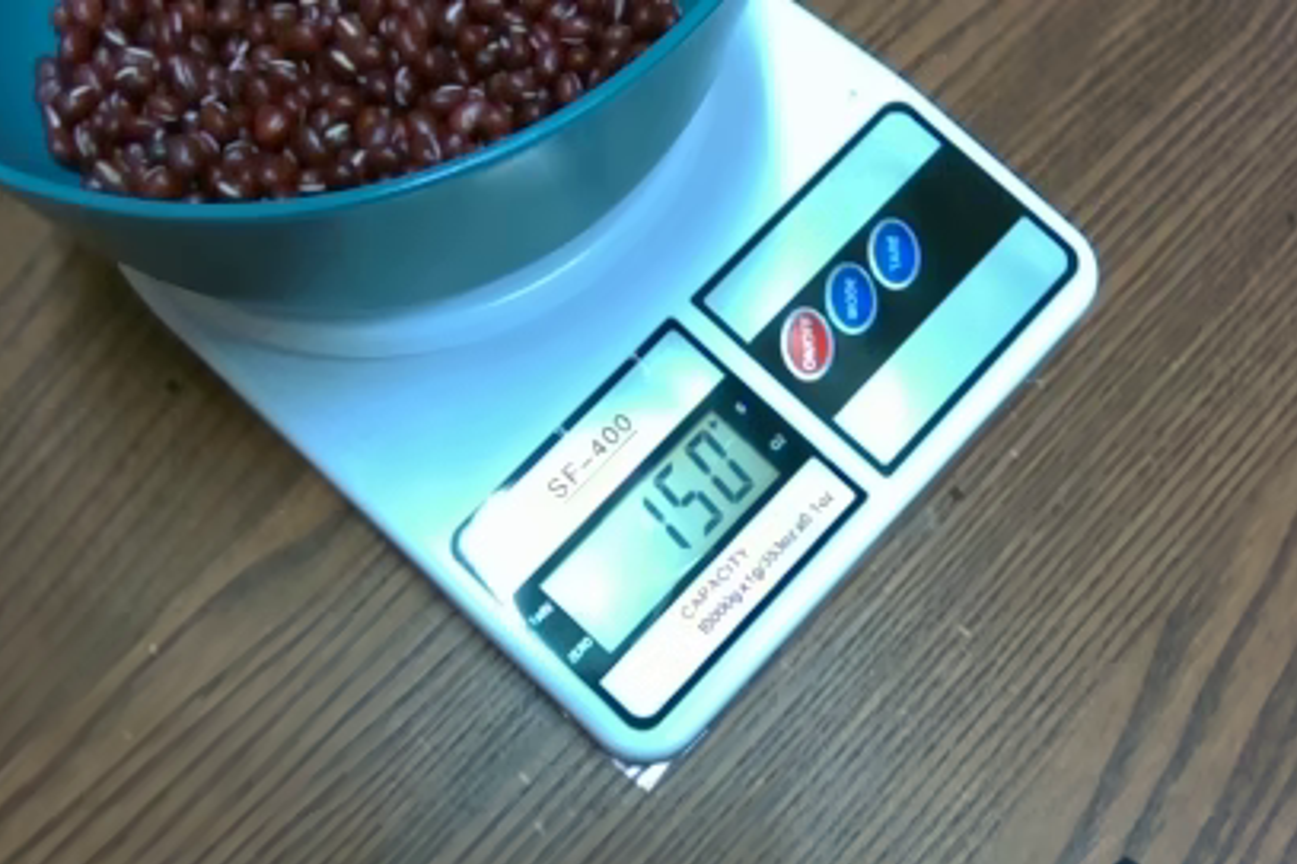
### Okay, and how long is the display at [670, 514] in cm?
about 5.2 centimetres

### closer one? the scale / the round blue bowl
the round blue bowl

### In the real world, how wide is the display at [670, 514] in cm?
about 2.1 centimetres

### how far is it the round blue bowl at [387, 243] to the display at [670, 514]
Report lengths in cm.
about 8.3 centimetres

